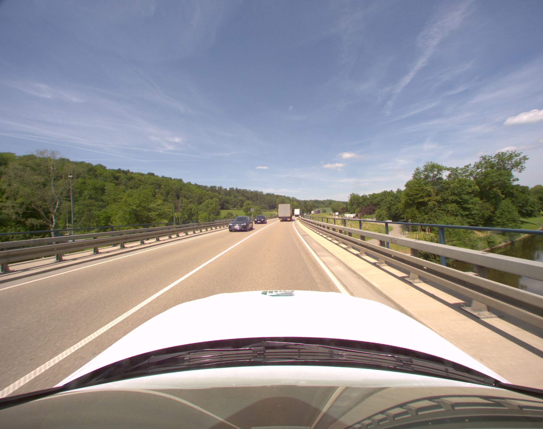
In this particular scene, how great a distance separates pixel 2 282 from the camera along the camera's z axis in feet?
15.9

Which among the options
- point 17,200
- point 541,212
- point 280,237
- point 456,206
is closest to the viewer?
point 280,237

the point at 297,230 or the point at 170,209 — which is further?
the point at 170,209

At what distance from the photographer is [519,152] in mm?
62535

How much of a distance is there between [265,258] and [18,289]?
590cm

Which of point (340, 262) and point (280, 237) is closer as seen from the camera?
point (340, 262)

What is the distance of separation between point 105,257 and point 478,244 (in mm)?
59207

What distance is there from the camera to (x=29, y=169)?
1168 inches

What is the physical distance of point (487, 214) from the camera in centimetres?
5701

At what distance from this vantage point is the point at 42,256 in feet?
20.1

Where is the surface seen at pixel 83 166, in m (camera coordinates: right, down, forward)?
(-35.57, -8.62, 37.60)

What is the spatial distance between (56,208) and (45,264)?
1599 inches

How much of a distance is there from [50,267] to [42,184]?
39750 millimetres

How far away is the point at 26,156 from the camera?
31.4 meters

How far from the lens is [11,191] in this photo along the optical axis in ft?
92.9

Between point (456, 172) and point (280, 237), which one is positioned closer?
point (280, 237)

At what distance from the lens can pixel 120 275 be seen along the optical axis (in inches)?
208

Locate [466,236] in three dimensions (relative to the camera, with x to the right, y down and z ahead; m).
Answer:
(39.10, 4.63, 41.57)

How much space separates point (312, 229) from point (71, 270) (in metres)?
15.4

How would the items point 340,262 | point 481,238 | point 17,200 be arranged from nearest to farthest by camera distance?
point 340,262, point 17,200, point 481,238

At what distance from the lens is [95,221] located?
40.1 meters

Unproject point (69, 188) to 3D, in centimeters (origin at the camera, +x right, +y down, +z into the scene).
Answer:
(-3621, -441, 3582)

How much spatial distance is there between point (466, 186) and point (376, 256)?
3001 inches
